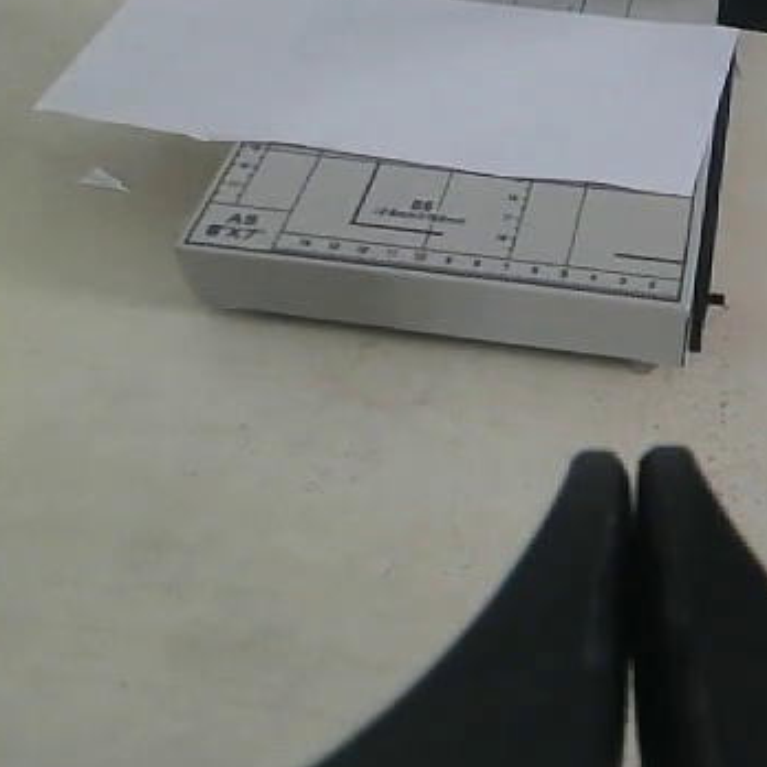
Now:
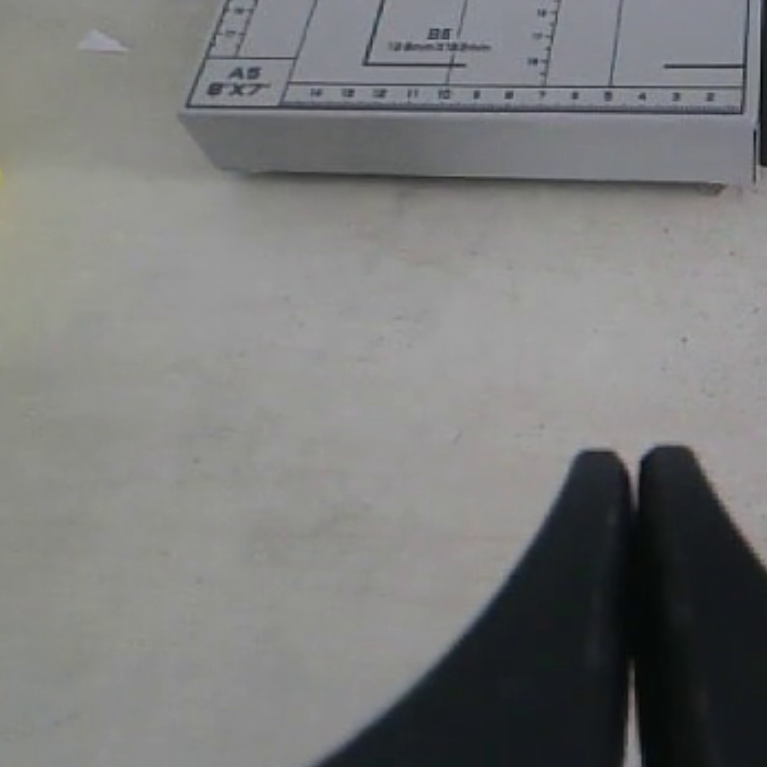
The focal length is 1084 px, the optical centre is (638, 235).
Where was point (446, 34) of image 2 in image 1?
[428, 206]
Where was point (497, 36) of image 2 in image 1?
[472, 212]
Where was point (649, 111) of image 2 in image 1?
[598, 290]
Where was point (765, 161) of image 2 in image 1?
[694, 347]
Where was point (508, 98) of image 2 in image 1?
[475, 265]
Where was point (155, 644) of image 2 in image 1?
[72, 741]
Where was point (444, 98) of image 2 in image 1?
[419, 259]
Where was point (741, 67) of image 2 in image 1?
[681, 263]
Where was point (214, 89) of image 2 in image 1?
[213, 230]
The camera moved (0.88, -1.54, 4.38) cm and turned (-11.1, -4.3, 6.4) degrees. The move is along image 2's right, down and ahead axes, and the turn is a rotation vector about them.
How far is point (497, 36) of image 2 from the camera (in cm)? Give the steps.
In image 1: (472, 212)
Lens distortion: small
Corrected for the turn = (472, 212) rotated by (11.1, 4.3, -6.4) degrees = (538, 14)
Disparity in x = 538 - 497 = 41 px
Pixels from centre = 538 - 638 = -100 px
Depth = (focal length * move right - pixels from centre * move ahead) / disparity = (1084 * 0.88 - (-100) * 4.38) / 41 = (953.92 - (-438)) / 41 = 1391.92 / 41 = 33.9 cm
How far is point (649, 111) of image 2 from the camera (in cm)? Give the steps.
In image 1: (598, 290)
Lens distortion: small
Corrected for the turn = (598, 290) rotated by (11.1, 4.3, -6.4) degrees = (674, 79)
Disparity in y = 79 - 111 = -32 px
Pixels from centre = 79 - 235 = -156 px
Depth = (focal length * move down - pixels from centre * move ahead) / disparity = (1084 * (-1.54) - (-156) * 4.38) / (-32) = (-1669.36 - (-683.28)) / (-32) = -986.08 / (-32) = 30.8 cm
